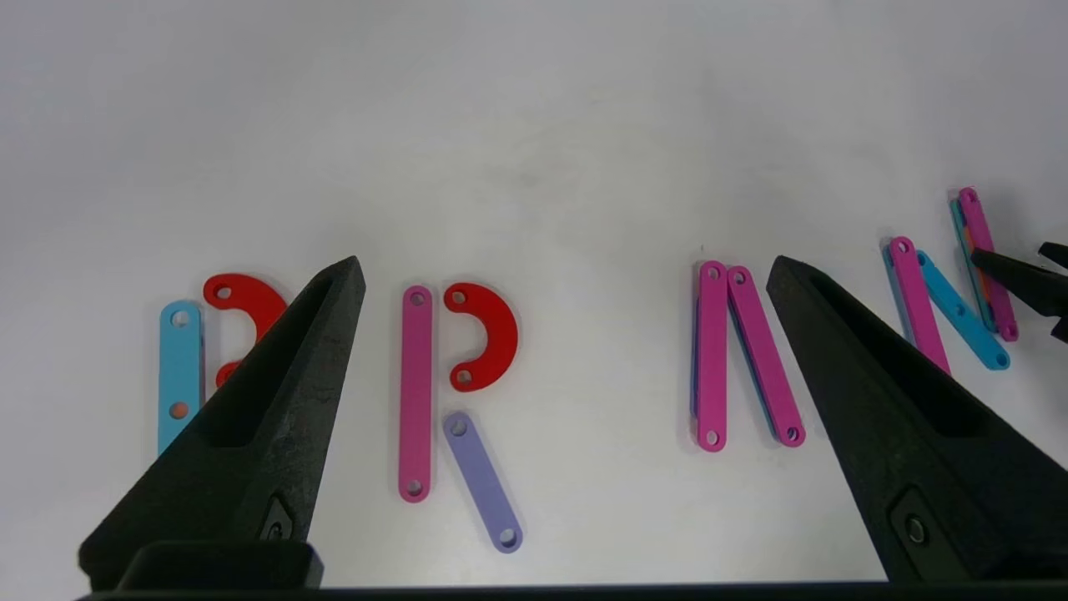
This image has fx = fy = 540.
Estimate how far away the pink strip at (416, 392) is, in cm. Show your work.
True size ~ 12.9 cm
Edges: (414, 502), (419, 286)
Size in pixels = sqrt((419 - 414)**2 + (502 - 286)**2) = 216 px
Distance = focal length * true size / size in pixels = 540 * 12.9 / 216 = 32.2 cm
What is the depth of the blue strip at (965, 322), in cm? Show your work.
True size ~ 10.3 cm
Edges: (921, 268), (1003, 369)
Size in pixels = sqrt((1003 - 921)**2 + (369 - 268)**2) = 130 px
Distance = focal length * true size / size in pixels = 540 * 10.3 / 130 = 42.8 cm
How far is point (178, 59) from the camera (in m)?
0.346
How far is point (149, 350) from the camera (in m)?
0.305
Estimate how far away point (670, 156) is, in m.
0.407
